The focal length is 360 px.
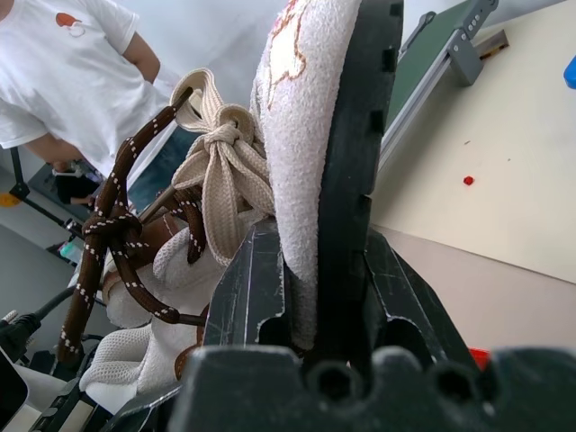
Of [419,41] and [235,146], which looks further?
[419,41]

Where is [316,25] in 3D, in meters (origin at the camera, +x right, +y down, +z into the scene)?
(0.006, -0.034, 0.064)

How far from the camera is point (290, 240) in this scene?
0.07 m

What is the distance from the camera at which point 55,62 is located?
87.6 cm

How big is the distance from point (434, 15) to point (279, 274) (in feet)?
2.12

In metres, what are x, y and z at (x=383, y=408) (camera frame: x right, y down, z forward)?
(0.014, 0.028, 0.051)

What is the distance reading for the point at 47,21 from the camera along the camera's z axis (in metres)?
0.86

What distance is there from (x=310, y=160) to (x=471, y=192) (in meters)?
0.36

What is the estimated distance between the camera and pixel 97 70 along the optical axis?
91.2 cm

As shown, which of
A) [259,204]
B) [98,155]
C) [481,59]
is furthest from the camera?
[98,155]

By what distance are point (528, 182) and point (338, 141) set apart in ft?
1.11

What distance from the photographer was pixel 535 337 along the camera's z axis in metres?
0.24

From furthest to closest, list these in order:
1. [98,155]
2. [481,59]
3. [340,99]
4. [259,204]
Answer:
[98,155] > [481,59] > [259,204] > [340,99]

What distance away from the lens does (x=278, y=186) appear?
6.6 cm

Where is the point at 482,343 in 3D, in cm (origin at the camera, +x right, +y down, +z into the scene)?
(14.8, 9.6, 26.3)

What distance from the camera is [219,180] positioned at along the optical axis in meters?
0.10

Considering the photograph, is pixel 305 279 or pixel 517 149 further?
pixel 517 149

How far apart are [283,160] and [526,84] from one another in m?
0.47

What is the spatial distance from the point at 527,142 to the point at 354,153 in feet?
1.24

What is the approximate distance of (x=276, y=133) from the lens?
0.217 ft

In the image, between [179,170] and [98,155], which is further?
[98,155]

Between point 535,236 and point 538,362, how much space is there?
282 mm

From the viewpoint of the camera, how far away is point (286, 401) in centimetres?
5.2
